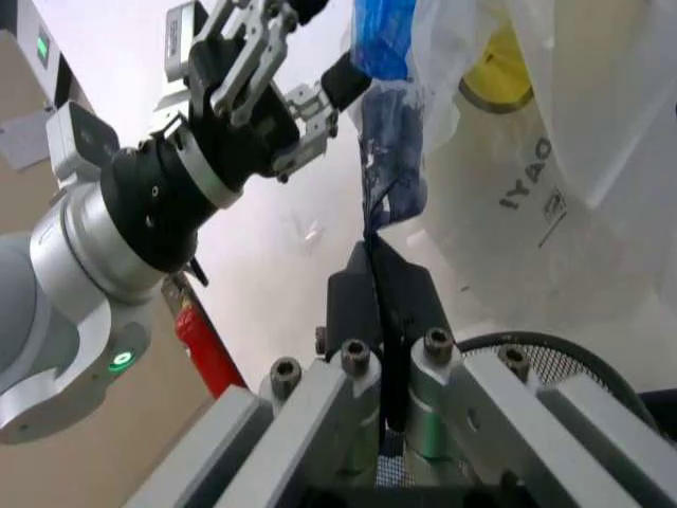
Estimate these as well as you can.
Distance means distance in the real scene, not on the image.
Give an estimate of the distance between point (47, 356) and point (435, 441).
Point (47, 356) and point (435, 441) are 234 millimeters apart.
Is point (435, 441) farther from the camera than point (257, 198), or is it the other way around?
When point (435, 441) and point (257, 198) are compared by camera distance, the farther is point (257, 198).
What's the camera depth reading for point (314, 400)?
In this image, the depth of point (314, 400) is roughly 71 millimeters.
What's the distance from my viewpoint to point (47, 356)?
The picture puts point (47, 356) at a depth of 208 millimeters.
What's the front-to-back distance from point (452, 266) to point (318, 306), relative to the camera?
From the viewpoint, point (318, 306) is farther than point (452, 266) by approximately 246 millimeters.
